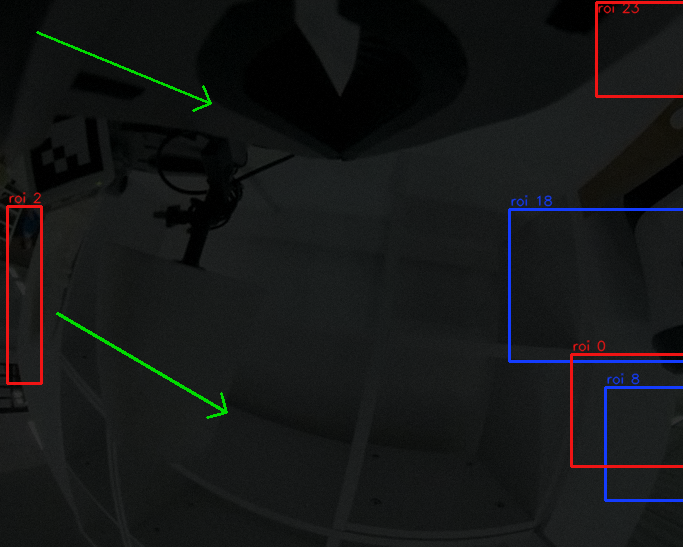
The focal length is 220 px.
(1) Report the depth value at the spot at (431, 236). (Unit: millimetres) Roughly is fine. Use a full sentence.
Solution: The camera's distance to the spot at (431, 236) comes out to 490 millimeters.
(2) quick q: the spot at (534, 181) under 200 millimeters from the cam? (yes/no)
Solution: No.
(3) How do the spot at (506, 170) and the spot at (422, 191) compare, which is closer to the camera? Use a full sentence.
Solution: Looking at the spot at (506, 170) and the spot at (422, 191), the camera sits closer to the spot at (506, 170).
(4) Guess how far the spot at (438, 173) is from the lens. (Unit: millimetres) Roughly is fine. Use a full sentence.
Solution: Measured from the camera, the spot at (438, 173) is 301 millimeters away.
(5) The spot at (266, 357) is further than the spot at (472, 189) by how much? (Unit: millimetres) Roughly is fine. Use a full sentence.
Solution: The extra depth of the spot at (266, 357) over the spot at (472, 189) is 173 millimeters.
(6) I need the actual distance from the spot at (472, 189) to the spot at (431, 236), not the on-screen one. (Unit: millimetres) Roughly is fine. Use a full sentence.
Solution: Between the spot at (472, 189) and the spot at (431, 236), the distance is 184 millimeters.
